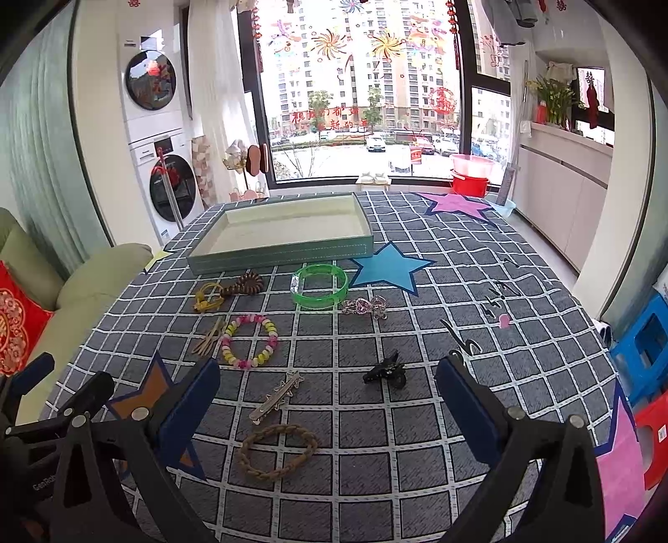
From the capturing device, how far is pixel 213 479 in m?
0.143

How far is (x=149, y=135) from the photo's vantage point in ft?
3.720

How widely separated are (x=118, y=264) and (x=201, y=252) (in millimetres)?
459

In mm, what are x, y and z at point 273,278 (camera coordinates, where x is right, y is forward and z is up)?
(-75, 351, 9)

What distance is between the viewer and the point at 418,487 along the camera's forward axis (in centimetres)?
13.2

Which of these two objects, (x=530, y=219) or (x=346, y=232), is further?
(x=530, y=219)

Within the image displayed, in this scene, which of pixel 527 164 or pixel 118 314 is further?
pixel 527 164

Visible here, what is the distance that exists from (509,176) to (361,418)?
227.7 cm

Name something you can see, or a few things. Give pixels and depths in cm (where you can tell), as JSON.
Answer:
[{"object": "sparkly clip", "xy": [364, 306], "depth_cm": 28.1}, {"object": "bead bracelet", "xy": [249, 341]}, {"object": "green tray", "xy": [284, 251], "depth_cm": 35.8}, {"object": "braided band", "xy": [278, 450]}, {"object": "green bangle", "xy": [320, 286]}, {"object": "silver star clip", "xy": [277, 397], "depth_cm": 20.0}]

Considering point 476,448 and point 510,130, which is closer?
point 476,448

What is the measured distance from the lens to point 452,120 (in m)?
1.633

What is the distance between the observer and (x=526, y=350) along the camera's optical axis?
0.207 metres

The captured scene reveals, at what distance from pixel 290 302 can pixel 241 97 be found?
213.0cm

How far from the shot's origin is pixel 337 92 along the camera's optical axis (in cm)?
165.2

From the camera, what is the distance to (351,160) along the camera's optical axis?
2.025m

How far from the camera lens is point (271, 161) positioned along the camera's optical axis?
207.5 cm

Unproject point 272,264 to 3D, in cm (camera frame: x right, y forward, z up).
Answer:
(-8.0, 37.2, 3.0)

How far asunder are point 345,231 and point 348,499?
15.41 inches
